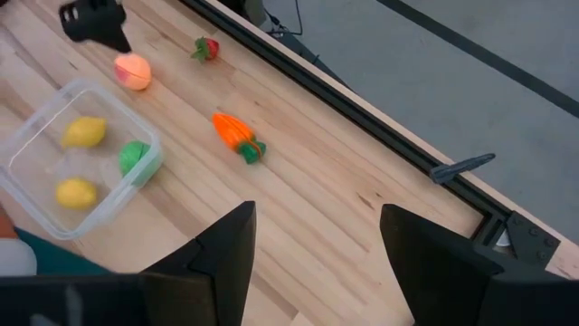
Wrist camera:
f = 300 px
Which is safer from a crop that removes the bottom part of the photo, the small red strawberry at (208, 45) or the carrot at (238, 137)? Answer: the small red strawberry
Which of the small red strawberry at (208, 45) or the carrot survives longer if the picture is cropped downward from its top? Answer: the carrot
